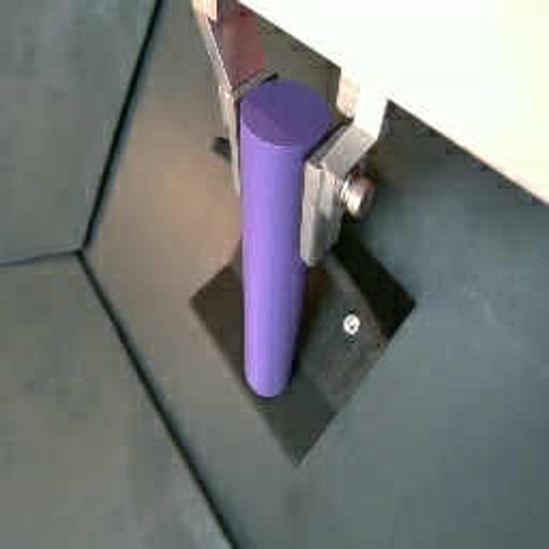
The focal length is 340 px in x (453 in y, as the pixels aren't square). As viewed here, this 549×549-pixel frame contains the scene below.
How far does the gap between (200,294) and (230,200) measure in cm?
6.3

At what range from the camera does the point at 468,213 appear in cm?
18.7

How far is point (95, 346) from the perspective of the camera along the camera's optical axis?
1.178 feet

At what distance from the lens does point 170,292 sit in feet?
1.058

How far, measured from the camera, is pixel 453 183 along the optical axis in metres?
0.190

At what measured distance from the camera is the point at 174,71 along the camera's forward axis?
0.973 ft

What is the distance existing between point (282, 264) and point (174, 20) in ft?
0.775

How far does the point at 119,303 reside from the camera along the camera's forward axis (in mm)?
368

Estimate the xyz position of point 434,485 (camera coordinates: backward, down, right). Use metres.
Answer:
(-0.208, 0.099, 0.104)

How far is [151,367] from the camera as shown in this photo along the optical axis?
1.139 feet

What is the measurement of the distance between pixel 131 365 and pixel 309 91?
0.304 metres

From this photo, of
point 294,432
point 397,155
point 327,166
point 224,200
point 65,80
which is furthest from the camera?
point 65,80

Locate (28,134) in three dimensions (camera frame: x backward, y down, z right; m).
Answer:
(-0.331, -0.105, -0.239)

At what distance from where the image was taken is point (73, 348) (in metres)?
0.358

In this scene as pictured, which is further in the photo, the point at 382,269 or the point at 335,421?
the point at 335,421

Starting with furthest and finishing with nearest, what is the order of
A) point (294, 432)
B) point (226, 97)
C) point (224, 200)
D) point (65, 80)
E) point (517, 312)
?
point (65, 80) → point (224, 200) → point (294, 432) → point (517, 312) → point (226, 97)

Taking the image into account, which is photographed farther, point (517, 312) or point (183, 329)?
point (183, 329)

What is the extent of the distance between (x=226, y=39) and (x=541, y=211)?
168 mm

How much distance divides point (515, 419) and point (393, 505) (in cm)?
8.6

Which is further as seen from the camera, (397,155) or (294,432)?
(294,432)

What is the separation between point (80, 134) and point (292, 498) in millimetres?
325

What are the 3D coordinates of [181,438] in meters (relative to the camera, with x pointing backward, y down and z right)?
(-0.331, 0.122, -0.086)

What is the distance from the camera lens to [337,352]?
22.8 cm
